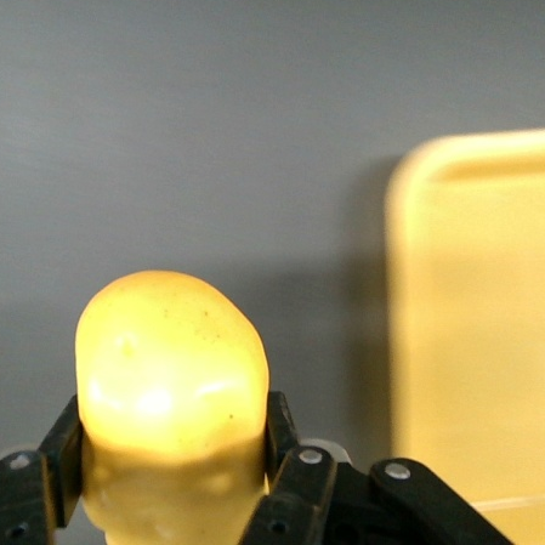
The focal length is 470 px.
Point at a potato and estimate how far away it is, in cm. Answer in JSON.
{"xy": [171, 369], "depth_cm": 12.6}
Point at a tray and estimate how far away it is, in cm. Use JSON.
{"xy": [497, 328], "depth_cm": 29.6}
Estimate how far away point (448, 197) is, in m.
0.284
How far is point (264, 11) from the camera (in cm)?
27.0
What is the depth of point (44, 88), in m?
0.268
